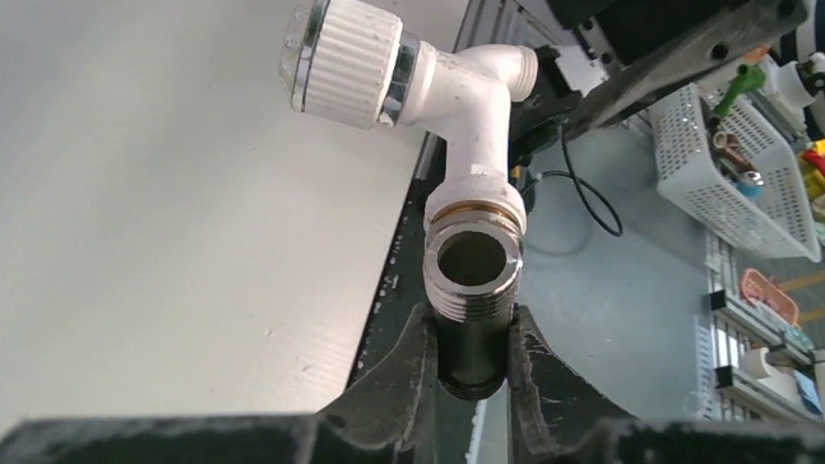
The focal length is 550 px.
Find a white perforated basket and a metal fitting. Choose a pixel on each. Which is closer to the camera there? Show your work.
White perforated basket: pixel (768, 224), depth: about 83.6 cm
Metal fitting: pixel (474, 235), depth: about 13.2 cm
Comparison: 13.2 < 83.6
Closer to the camera: metal fitting
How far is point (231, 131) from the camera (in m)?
0.445
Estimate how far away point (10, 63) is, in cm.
36.4
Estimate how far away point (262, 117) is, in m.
0.468
